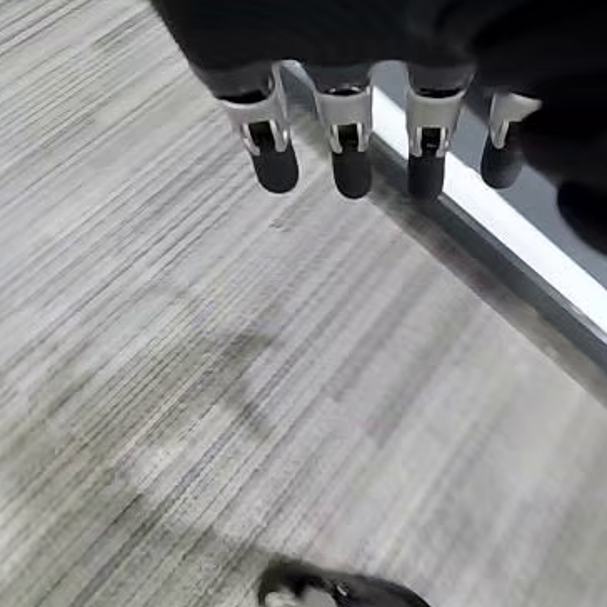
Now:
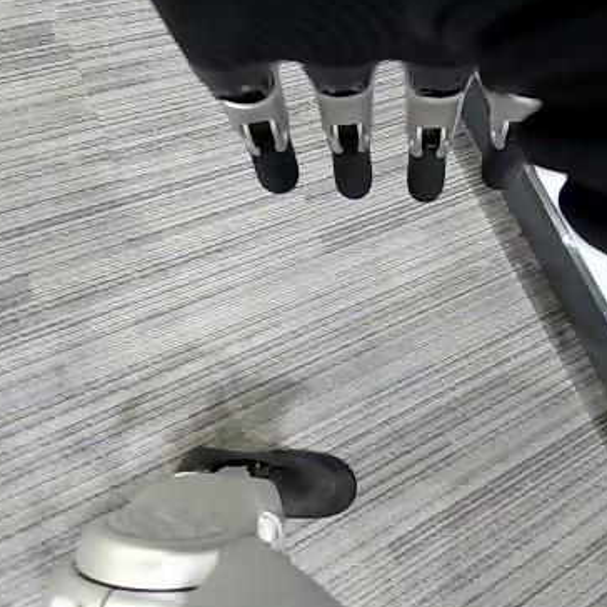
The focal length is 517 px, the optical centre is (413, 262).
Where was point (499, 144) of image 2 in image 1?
on the gripper
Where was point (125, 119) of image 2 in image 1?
[82, 407]
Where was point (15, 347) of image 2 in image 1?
out of view
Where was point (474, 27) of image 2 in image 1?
on the gripper
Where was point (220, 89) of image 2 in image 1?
on the gripper
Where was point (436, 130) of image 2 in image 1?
on the gripper
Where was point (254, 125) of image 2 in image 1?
on the gripper
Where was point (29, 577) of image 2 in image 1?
out of view
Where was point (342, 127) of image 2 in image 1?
on the gripper
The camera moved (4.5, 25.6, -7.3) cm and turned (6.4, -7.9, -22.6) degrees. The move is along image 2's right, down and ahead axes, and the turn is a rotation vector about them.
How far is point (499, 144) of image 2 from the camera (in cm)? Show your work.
Same point in image 1: it moves with the camera, so can't triangulate
Estimated depth ≈ 13.2 cm
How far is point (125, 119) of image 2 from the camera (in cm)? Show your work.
Same point in image 1: (82, 407)
Lens distortion: small
With the camera's turn undone = (82, 407) rotated by (-6.4, 7.9, 22.6) degrees = (129, 336)
Shift in y = 336 − 119 = 217 px
Pixels from centre = 336 − 262 = 74 px
Depth = (focal length × move down − pixels from centre × move ahead) / shift = (517 × 25.6 − 74 × (-7.3)) / 217 = (13235.2 − (-540.2)) / 217 = 13775.4 / 217 = 63.5 cm
